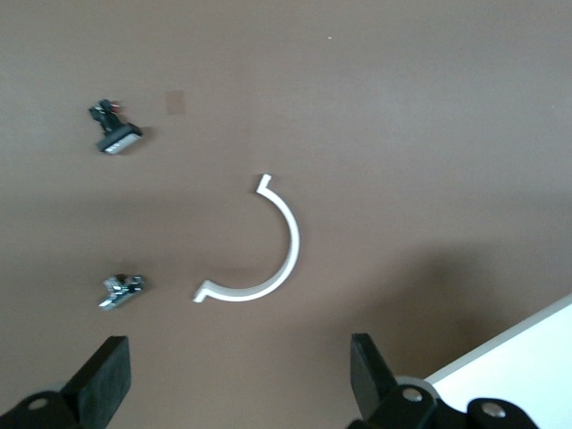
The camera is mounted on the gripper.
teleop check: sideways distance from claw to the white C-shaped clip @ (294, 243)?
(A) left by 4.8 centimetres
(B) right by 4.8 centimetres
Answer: (B) right by 4.8 centimetres
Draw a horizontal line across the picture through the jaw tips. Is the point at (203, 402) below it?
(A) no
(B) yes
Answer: (B) yes
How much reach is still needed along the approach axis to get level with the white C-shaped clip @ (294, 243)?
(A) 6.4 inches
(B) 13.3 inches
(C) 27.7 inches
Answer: (B) 13.3 inches
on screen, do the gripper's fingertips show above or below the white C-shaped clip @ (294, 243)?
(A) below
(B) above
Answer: (A) below
